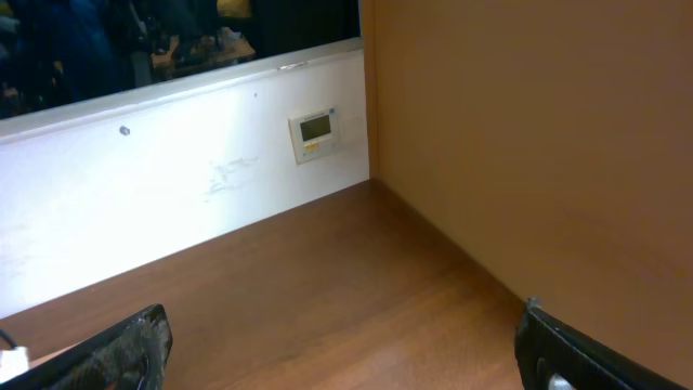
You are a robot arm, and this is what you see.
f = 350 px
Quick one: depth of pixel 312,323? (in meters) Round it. 0.68
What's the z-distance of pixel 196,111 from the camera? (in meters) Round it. 0.75
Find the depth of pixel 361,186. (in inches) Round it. 41
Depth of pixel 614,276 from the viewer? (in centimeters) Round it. 49
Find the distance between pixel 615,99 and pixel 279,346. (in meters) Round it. 0.64
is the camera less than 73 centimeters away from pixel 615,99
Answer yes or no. yes
